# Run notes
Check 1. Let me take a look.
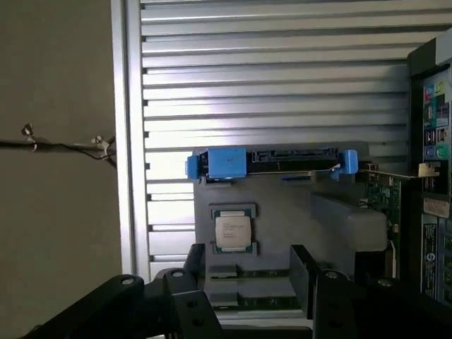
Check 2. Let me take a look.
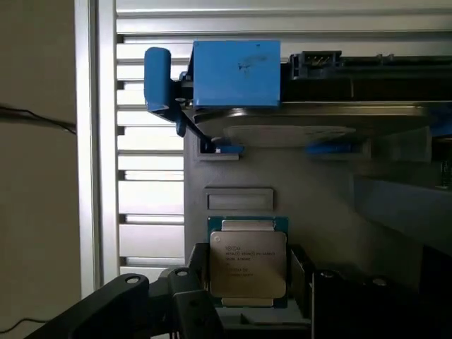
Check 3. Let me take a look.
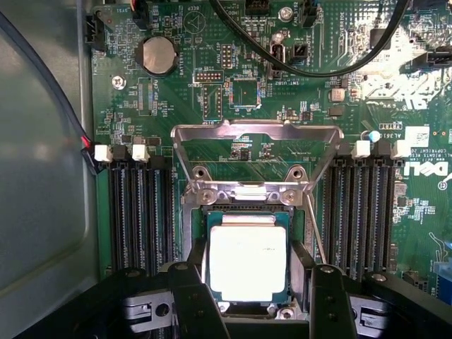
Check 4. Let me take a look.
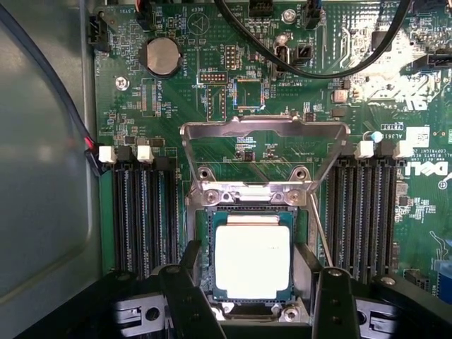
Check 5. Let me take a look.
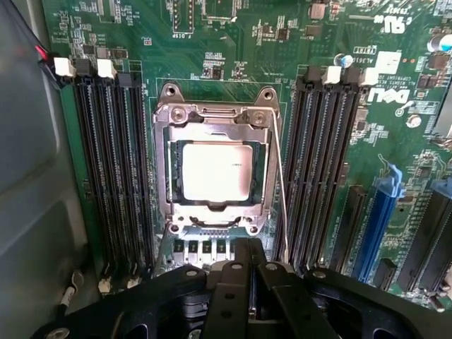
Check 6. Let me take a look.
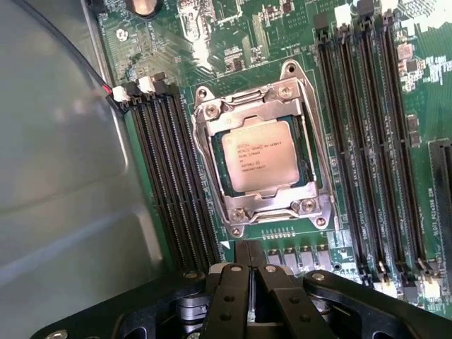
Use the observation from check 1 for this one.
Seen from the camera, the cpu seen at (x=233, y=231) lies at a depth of 32.6 cm.
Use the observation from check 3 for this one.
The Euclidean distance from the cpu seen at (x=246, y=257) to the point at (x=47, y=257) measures 9.9 cm.
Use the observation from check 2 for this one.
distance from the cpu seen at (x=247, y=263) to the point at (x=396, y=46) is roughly 22.1 cm
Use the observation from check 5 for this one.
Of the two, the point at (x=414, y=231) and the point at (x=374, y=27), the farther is the point at (x=414, y=231).
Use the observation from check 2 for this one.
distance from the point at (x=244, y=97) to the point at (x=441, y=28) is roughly 24.8 cm
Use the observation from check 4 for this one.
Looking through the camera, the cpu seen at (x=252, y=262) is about 15.9 cm away.
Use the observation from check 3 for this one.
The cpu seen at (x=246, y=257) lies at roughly 15.4 cm from the camera.
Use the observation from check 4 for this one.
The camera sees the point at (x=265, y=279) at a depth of 16.0 cm.
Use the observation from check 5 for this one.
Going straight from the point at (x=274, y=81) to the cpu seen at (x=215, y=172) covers 6.4 cm.
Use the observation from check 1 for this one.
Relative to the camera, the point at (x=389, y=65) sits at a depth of 33.5 cm.
